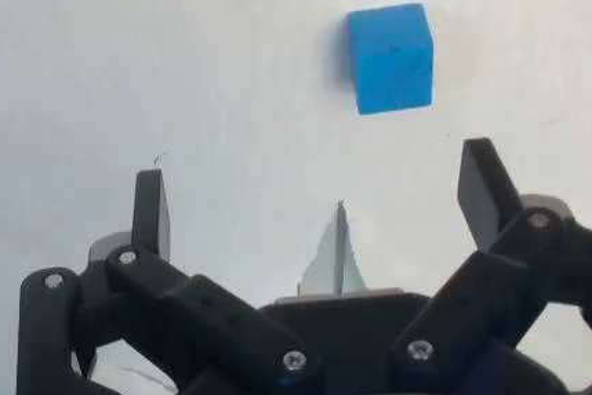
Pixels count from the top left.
the blue cube aperture needed (inches) = 2
measured depth of the blue cube (inches) = 21
